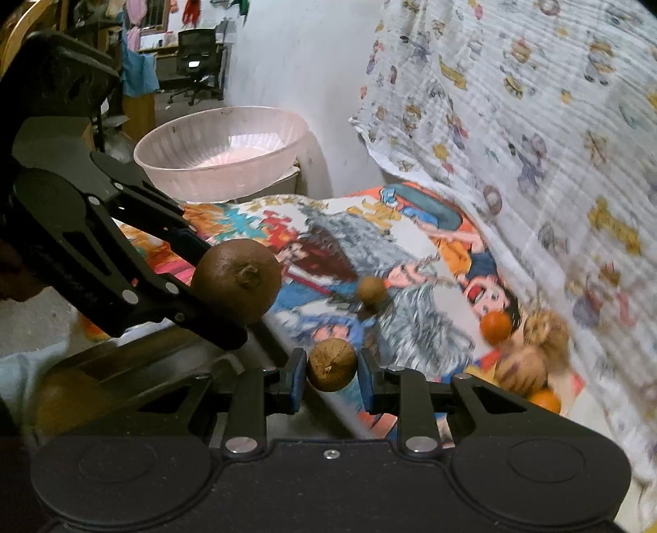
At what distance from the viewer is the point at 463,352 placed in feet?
0.853

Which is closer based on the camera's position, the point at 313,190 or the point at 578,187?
the point at 578,187

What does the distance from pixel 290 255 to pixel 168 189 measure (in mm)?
548

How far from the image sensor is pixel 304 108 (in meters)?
0.916

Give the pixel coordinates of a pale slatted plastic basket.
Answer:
(222, 164)

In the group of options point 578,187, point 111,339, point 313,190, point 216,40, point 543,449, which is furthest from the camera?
point 216,40

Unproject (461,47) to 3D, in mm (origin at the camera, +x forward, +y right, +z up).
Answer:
(322, 190, 345)

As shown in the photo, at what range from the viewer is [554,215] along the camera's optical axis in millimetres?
266

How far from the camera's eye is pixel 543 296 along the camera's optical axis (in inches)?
11.50

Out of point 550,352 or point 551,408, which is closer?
point 551,408

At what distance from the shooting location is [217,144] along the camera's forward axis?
3.425 ft

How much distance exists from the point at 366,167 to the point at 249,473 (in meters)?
0.687

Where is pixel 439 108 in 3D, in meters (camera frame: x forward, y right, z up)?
(0.402, 0.167, 0.271)

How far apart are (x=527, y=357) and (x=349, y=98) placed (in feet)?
2.270

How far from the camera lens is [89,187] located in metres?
0.117

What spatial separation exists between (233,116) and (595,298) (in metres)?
1.194

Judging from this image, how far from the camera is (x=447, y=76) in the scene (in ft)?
1.193

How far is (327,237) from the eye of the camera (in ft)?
1.075

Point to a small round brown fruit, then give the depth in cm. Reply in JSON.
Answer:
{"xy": [331, 365], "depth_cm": 13.9}
